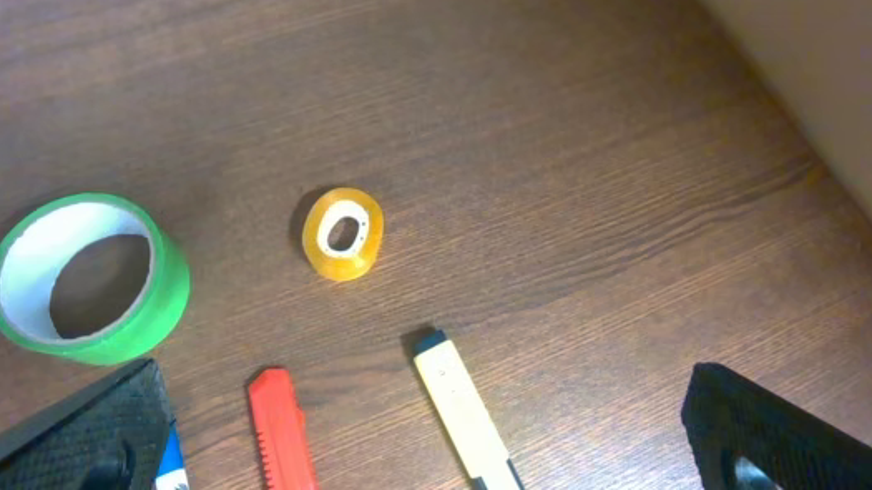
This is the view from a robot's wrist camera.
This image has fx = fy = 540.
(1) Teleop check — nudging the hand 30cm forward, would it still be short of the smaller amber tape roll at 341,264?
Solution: no
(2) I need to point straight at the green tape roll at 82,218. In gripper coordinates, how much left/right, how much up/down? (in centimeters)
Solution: left 20.8cm, then down 7.6cm
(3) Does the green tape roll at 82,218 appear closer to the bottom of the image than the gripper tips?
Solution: no
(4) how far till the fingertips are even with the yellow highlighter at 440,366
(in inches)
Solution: 7.0in
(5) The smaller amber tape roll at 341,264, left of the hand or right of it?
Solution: left
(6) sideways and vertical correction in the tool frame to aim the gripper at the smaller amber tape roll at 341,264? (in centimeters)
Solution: left 5.8cm, then down 11.4cm
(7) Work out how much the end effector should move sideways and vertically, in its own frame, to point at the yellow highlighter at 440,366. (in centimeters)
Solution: right 0.5cm, then down 16.0cm
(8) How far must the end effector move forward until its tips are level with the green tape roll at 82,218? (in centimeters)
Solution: 20.8cm
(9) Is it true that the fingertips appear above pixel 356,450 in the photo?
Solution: yes
